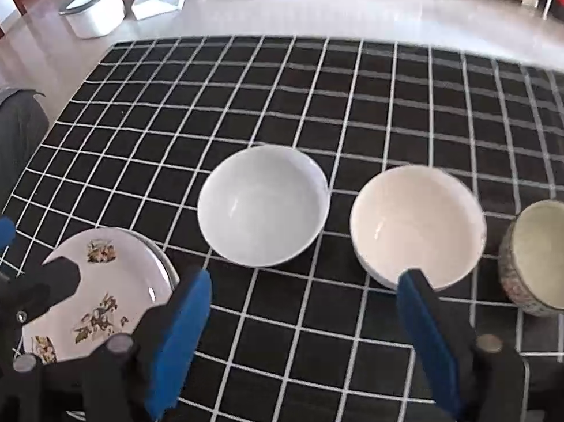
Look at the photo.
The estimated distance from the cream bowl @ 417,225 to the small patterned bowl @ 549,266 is thirteen centimetres.
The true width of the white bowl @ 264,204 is eleven centimetres.
